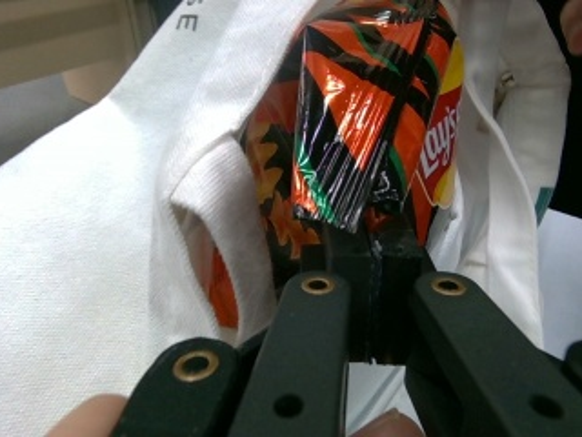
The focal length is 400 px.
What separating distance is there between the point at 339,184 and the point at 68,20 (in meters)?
1.70

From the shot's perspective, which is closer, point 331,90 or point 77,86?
point 331,90

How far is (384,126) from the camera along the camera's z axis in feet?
0.35

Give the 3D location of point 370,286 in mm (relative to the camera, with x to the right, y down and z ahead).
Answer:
(17, 15, 83)

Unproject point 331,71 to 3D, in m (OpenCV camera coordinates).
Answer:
(0.012, -0.042, 0.111)

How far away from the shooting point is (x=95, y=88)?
1.98 m

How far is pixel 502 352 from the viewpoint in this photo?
5.5 centimetres

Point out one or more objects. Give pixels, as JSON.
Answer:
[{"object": "tote bag", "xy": [70, 274]}]

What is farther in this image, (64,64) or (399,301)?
(64,64)

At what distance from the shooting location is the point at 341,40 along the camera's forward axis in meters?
0.11

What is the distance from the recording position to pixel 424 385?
0.239 ft

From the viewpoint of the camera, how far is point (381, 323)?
0.09 metres

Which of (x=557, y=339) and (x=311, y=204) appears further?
(x=557, y=339)

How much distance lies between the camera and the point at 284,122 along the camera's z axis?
5.22 inches

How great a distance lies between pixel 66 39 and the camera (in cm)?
146.6

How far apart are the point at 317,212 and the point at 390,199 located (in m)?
0.02

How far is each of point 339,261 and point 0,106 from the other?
2427mm
